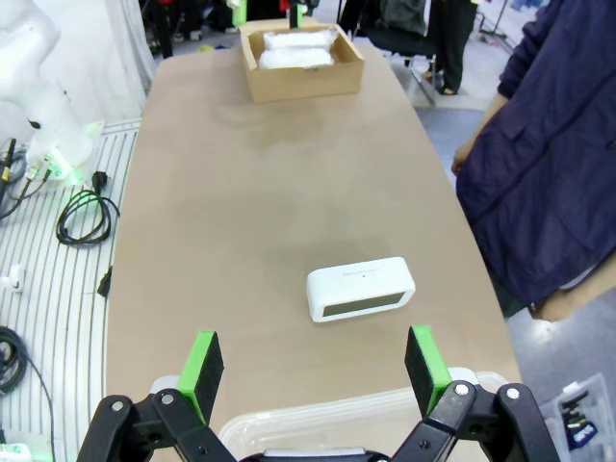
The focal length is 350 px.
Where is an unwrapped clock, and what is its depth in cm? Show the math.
Location: (361, 289)
Edges: (307, 298), (413, 280)
Apparent size = √((413 - 307)² + (298 - 280)²) = 108 px
True size ≈ 13.7 cm
Distance = focal length · true size / apparent size = 350 · 13.7 / 108 = 44.4 cm
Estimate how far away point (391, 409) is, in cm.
35.5
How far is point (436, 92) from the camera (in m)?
2.268
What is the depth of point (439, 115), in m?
2.120
